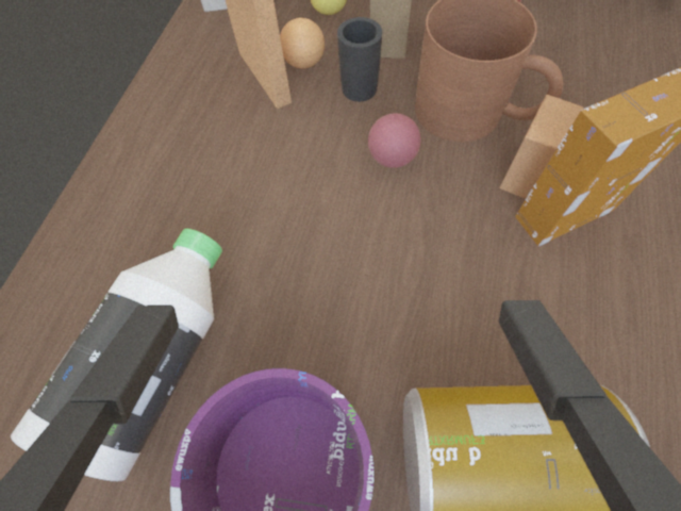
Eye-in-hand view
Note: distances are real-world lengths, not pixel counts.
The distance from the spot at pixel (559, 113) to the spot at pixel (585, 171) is 0.075 metres.
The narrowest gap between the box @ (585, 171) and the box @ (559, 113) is 0.005 metres.
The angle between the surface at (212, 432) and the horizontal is 88 deg.
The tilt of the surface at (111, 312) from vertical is 74 deg.
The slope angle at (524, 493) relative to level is 26 deg.
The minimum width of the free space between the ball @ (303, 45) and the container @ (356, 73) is 0.026 metres.
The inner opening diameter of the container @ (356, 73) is 0.029 metres.
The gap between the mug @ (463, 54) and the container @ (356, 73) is 0.035 metres.
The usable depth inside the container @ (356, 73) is 0.058 metres.
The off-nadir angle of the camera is 26 deg.
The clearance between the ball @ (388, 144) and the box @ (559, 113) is 0.071 metres.
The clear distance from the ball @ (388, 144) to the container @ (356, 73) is 0.048 metres.
